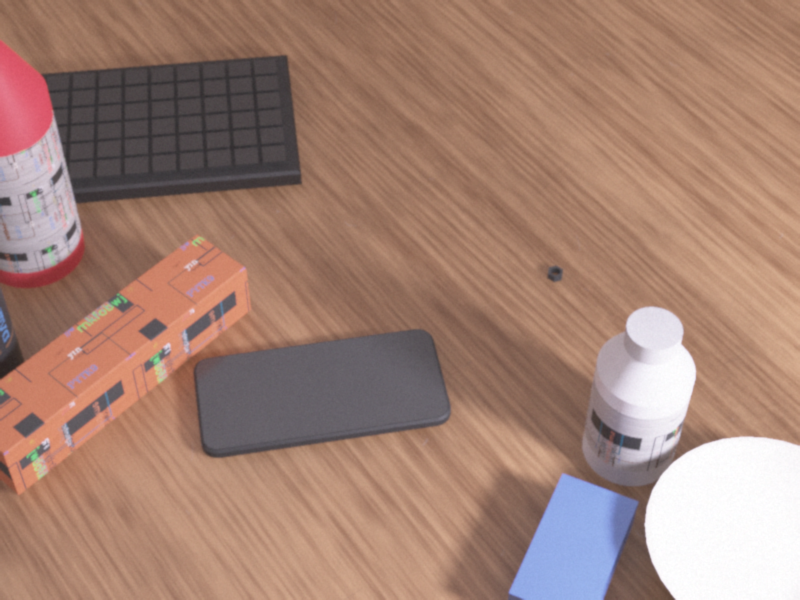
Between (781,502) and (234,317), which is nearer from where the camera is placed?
(781,502)

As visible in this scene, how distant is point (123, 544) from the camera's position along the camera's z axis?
780 mm

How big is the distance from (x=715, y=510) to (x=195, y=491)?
0.980 feet

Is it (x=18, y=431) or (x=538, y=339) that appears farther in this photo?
(x=538, y=339)

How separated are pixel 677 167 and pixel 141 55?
0.41 metres

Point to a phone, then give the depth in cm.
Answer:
[319,393], 84.0 cm

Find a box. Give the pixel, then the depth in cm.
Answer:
[115, 357], 81.5 cm

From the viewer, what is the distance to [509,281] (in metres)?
0.91

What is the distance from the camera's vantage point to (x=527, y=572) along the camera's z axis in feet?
2.43

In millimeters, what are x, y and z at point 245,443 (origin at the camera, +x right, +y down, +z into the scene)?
(-91, 85, 815)

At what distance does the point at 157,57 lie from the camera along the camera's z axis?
3.480 ft

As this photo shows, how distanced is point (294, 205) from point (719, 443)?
341mm

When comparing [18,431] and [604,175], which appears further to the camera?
[604,175]

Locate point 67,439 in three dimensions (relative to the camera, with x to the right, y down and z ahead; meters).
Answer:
(-0.194, 0.082, 0.809)

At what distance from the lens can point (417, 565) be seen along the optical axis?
0.77 m

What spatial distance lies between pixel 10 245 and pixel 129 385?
0.13 metres

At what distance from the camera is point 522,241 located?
3.069 feet

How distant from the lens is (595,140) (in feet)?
3.29

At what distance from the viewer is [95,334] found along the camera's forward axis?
82.6 cm
